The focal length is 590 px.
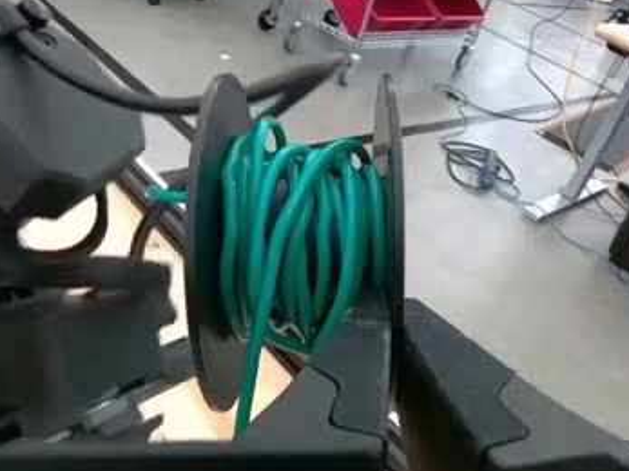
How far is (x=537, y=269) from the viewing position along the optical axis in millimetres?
2038

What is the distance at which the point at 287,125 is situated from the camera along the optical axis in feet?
7.950

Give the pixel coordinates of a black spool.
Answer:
[214,234]

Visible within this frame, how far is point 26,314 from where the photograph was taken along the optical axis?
0.661 feet

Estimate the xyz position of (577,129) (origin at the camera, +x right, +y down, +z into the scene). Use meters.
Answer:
(1.474, -0.595, 3.198)

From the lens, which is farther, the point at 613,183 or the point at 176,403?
the point at 613,183

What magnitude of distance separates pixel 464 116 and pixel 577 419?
10.299 feet

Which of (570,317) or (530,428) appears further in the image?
(570,317)

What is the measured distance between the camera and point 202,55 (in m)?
2.781

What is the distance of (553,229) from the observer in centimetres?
230.7

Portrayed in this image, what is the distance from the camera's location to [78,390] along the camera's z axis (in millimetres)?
203

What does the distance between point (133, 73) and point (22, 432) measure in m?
2.456

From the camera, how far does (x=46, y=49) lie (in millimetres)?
208

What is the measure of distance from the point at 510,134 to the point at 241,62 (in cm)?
141.4

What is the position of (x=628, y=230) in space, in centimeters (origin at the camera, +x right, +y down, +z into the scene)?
(119.9, -1.8, 218.3)

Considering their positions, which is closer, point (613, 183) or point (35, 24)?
point (35, 24)

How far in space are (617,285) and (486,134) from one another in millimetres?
1099

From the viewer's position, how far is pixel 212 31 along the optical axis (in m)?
3.069
